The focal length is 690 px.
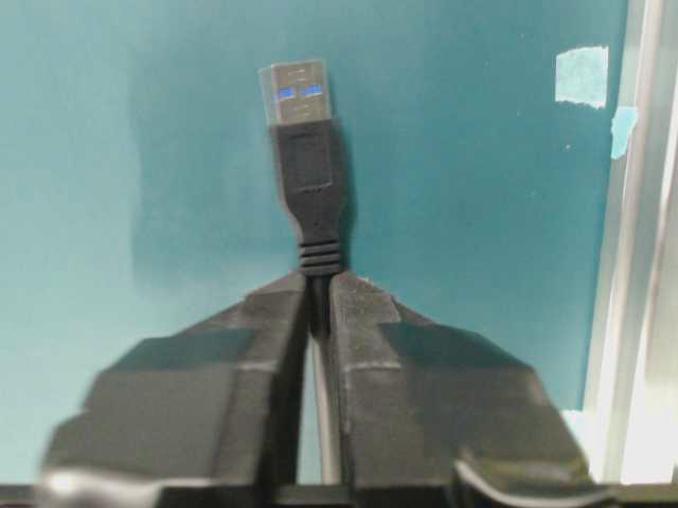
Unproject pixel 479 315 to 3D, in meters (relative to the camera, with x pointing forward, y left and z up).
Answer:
(0.165, -0.035, -0.012)

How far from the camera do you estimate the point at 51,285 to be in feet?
0.535

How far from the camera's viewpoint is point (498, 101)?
0.148 metres

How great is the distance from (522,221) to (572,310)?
0.085ft

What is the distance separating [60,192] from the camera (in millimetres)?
155

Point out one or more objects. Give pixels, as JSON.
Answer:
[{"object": "cable", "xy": [315, 237]}]

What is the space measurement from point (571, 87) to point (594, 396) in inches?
2.90

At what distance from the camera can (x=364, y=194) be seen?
155 mm

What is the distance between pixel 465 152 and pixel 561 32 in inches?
1.25

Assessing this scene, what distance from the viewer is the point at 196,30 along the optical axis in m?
0.144

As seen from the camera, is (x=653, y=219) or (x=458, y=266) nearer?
(x=653, y=219)

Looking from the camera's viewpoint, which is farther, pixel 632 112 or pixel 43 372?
pixel 43 372

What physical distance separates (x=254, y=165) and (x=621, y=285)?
8.5 cm

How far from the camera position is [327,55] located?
14.4 cm

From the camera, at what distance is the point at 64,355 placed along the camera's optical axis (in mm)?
170

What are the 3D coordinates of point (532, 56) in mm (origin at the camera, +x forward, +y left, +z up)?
(145, -42, 45)

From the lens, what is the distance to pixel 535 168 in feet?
0.502
